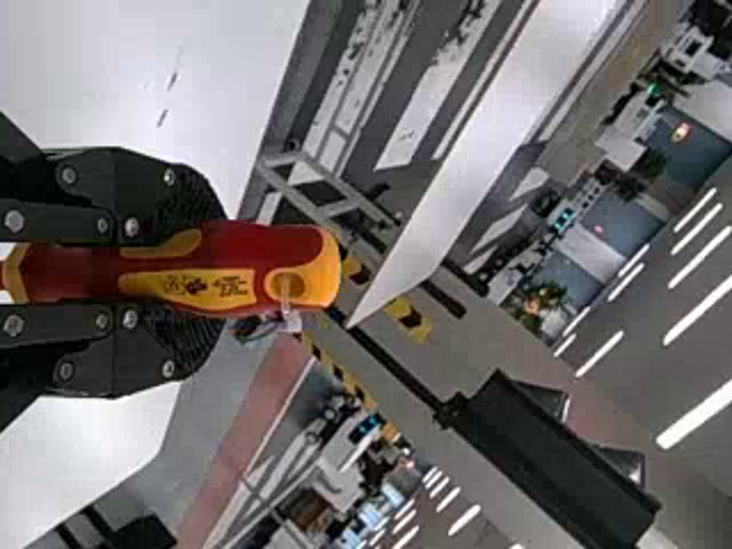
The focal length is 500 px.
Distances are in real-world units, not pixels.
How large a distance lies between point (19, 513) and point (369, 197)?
246.6 centimetres

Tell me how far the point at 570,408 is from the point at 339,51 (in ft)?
7.386

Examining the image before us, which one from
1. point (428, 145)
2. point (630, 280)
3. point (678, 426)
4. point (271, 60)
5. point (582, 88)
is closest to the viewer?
point (271, 60)

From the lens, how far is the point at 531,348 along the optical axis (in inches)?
117.38

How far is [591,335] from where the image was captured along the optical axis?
10.186 m

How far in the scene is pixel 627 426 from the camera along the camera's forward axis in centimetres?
279.6

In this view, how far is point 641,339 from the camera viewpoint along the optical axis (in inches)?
273.88

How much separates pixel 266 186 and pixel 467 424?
4.125ft

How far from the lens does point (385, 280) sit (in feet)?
4.793

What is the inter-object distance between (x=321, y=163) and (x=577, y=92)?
4.780m

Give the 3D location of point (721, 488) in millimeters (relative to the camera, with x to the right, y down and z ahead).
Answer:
(2184, 1316, 2941)

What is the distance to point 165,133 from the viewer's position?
18.53 inches

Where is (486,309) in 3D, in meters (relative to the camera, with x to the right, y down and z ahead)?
(0.751, 0.221, 3.073)

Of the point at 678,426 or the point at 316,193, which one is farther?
the point at 678,426

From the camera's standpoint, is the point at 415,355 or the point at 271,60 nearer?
the point at 271,60

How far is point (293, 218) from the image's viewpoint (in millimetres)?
2542

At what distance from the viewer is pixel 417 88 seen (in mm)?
2443

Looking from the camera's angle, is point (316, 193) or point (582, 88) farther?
point (582, 88)

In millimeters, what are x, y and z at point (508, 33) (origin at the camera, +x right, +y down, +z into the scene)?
(833, -1407, 2835)

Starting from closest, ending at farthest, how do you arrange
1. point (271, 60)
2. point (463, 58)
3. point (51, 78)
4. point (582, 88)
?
point (51, 78), point (271, 60), point (463, 58), point (582, 88)

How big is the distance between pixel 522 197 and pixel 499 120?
22.637ft

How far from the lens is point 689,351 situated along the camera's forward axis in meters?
5.089

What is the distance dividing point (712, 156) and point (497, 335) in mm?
11633
